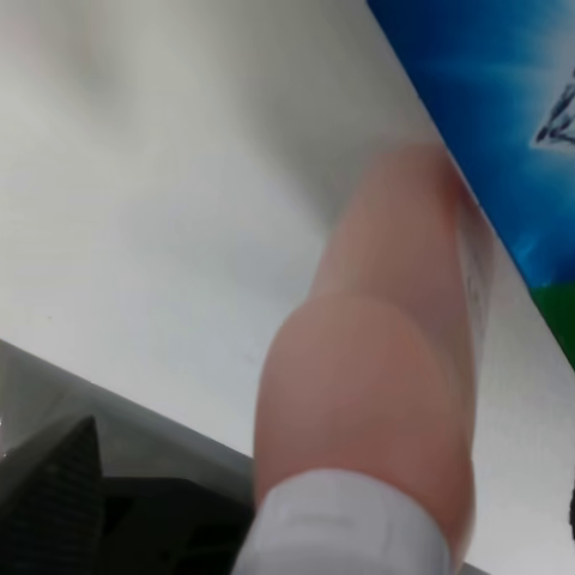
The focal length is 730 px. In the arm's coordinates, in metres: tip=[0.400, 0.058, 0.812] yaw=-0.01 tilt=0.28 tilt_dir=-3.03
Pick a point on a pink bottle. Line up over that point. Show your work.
Pink bottle: pixel (381, 359)
Where the gripper would land: (404, 289)
Gap right in the image ≈ 0.008 m (measured parallel to the ground, though from here the point appears left of the landing spot)
Gap up in the image ≈ 0.027 m (measured parallel to the ground, though from here the point appears below the landing spot)
Image right, in the arm's axes = (cos(yaw), sin(yaw)) = (cos(-0.01), sin(-0.01)) = (1.000, -0.010)
Image up, in the arm's axes = (-sin(yaw), cos(yaw)) = (0.010, 1.000)
Move = gap right × image right + gap up × image up = 0.008 × (1.000, -0.010) + 0.027 × (0.010, 1.000) = (0.008, 0.027) m
New position = tip + move = (0.400, 0.058) + (0.008, 0.027) = (0.408, 0.085) m
Distance to move = √(0.008² + 0.027²) = 0.028 m
Lined up before the move (within 0.02 m)? 0.028 ≥ 0.02, so no
